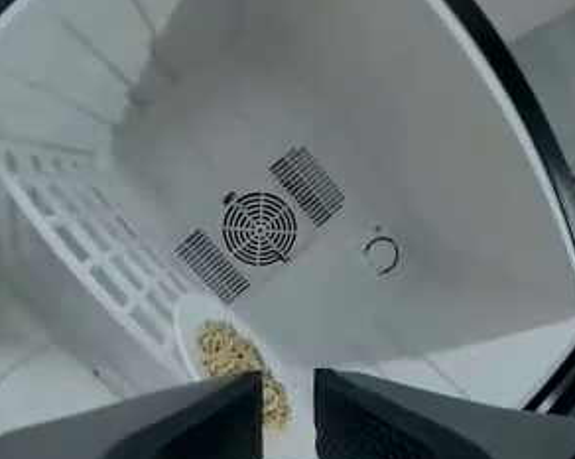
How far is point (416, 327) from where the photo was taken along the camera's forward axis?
0.283m

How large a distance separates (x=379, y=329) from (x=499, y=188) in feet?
0.687

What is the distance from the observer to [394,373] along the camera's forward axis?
0.253m

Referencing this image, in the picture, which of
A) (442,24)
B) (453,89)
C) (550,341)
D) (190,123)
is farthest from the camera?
(190,123)

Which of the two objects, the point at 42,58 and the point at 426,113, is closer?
the point at 42,58

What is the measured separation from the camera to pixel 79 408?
0.721 ft

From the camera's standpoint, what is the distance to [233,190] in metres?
0.307

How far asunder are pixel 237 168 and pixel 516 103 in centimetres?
24.8

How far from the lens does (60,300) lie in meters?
0.260

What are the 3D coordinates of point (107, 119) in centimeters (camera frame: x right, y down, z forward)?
(-15.8, -9.7, 22.9)

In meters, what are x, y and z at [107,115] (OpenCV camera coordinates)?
(-0.155, -0.099, 0.224)

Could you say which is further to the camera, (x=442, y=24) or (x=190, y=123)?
(x=190, y=123)

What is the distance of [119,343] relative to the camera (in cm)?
28.0

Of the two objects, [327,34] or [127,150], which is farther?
[127,150]

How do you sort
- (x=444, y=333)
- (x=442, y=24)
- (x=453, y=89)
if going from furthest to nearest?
(x=444, y=333), (x=453, y=89), (x=442, y=24)

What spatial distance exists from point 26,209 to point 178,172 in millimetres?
175

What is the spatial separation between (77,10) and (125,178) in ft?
0.632

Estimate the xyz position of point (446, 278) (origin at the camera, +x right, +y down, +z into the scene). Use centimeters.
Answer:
(17.8, 5.5, 30.8)

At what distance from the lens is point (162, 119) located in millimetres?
284

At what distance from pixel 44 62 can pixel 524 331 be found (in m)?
0.369

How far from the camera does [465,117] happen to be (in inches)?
6.02

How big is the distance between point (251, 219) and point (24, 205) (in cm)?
20.8

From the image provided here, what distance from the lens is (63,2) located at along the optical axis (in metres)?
0.103
